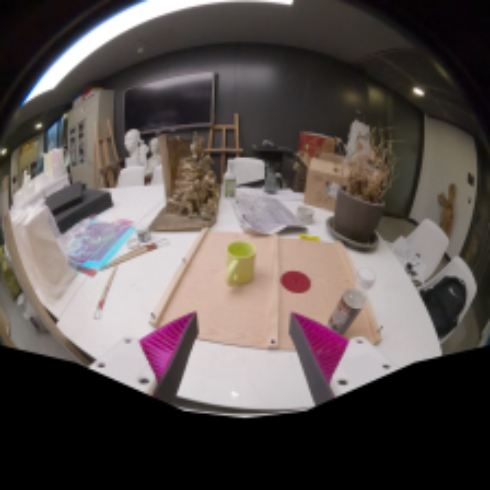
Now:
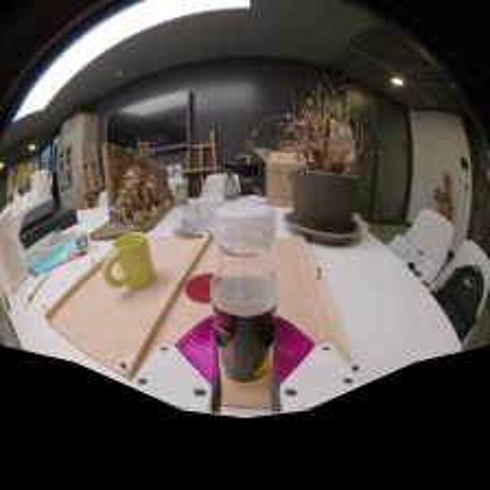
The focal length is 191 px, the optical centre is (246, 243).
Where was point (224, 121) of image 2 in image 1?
[248, 104]
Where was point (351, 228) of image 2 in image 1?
[372, 238]
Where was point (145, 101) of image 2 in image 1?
[167, 79]
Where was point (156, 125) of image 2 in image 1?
[178, 103]
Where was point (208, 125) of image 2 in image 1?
[232, 107]
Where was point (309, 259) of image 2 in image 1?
[349, 262]
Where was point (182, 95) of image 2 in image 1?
[207, 75]
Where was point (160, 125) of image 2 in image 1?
[183, 103]
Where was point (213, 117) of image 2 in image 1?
[238, 99]
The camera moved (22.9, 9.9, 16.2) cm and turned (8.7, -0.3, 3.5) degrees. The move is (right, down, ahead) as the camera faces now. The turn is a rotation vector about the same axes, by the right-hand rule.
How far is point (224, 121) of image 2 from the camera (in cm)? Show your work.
Match in image 1: (248, 104)
Lens distortion: too large to triangulate
Depth ≈ 211.1 cm
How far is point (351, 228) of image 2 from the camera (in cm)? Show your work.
Match in image 1: (372, 238)
Lens distortion: too large to triangulate
Depth ≈ 56.9 cm
